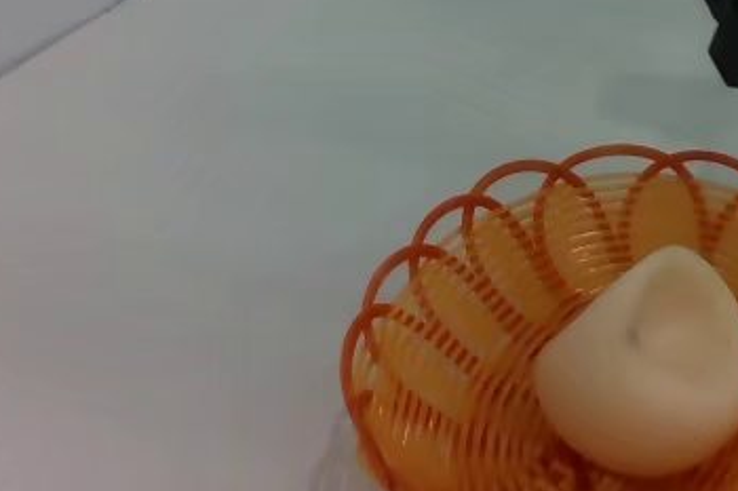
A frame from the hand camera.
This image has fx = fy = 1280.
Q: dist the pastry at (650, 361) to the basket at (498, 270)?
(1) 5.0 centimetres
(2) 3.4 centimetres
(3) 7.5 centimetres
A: 3
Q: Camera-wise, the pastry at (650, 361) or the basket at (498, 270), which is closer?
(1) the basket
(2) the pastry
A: 2
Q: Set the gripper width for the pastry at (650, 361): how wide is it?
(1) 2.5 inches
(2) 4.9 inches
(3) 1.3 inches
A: 1
